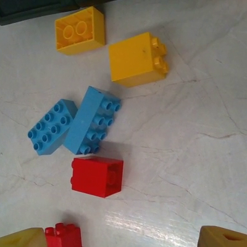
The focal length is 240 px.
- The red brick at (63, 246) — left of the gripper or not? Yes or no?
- Yes.
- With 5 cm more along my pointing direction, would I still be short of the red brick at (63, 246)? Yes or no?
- Yes.
